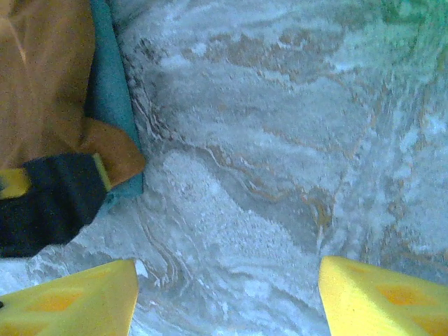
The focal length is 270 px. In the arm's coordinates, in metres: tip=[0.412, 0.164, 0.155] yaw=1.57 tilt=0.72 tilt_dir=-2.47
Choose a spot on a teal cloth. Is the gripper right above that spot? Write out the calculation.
Teal cloth: at (112, 105)
Spot straight below the gripper: (311, 228)
Offset right in the image ≈ -0.190 m
Offset up in the image ≈ 0.122 m
Image right, in the arm's axes = (cos(yaw), sin(yaw)) = (cos(1.57), sin(1.57)) = (0.001, 1.000)
Image up, in the arm's axes = (-sin(yaw), cos(yaw)) = (-1.000, 0.001)
Move = offset right × image right + offset up × image up = -0.190 × (0.001, 1.000) + 0.122 × (-1.000, 0.001) = (-0.122, -0.190) m
Goal = tip + move = (0.412, 0.164) + (-0.122, -0.190) = (0.290, -0.026) m
Length of the move = √((-0.122)² + (-0.190)²) = 0.226 m
Lined up (within 0.02 m)? 0.226 ≥ 0.02, so no
